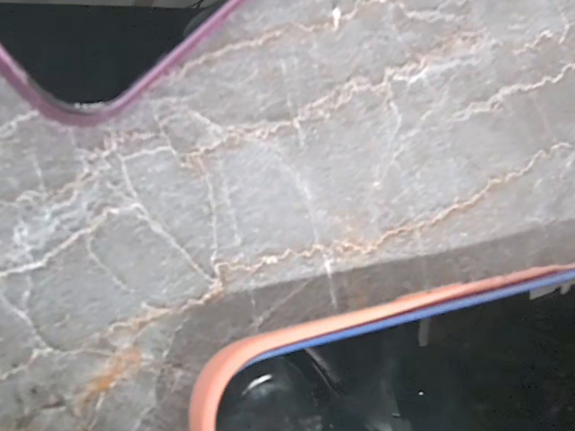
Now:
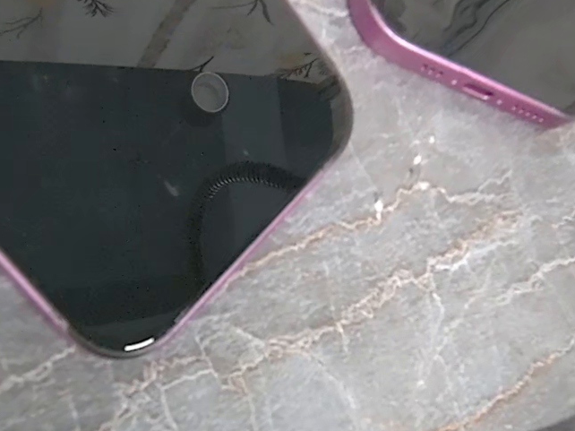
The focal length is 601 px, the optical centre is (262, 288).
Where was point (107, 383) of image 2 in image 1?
[70, 147]
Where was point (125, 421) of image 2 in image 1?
[87, 184]
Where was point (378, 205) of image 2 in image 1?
[336, 12]
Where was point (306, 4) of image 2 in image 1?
out of view
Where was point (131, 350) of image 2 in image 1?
[86, 109]
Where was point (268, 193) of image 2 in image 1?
out of view
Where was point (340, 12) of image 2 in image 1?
out of view
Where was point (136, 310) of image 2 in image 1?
[93, 71]
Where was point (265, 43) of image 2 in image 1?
out of view
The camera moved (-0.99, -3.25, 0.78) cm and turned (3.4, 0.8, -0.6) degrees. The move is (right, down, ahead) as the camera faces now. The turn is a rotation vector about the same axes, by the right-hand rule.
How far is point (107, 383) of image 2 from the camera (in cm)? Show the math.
Same point in image 1: (70, 147)
Lens distortion: small, but non-square pixels can throw off triangulation
Estimated depth ≈ 10.1 cm
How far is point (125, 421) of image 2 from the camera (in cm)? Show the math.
Same point in image 1: (87, 184)
Lens distortion: small, but non-square pixels can throw off triangulation
Estimated depth ≈ 10.1 cm
